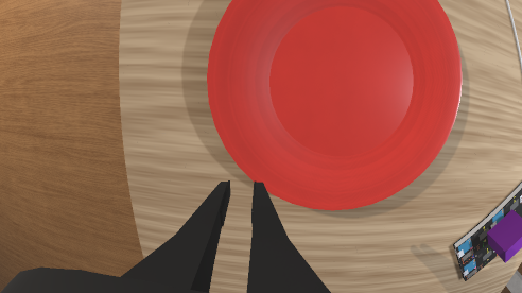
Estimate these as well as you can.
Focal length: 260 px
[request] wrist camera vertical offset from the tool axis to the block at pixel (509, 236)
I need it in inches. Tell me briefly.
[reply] A correction of 5.8 inches down.
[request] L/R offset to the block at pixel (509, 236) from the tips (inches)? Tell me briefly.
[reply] Looks like 14.3 inches right.
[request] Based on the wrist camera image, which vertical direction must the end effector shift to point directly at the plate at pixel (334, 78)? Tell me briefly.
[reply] In the picture, up.
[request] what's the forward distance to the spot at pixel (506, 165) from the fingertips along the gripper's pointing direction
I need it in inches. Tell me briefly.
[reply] About 4.8 inches along the axis.
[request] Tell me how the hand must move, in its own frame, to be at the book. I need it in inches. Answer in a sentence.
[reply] Travel 12.9 inches right, 6.6 inches down and 4.5 inches forward.
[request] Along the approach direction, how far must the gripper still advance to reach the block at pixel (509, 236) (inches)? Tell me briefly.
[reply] 3.1 inches forward.
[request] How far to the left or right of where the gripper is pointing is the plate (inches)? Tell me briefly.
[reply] Best guess: 2.8 inches right.
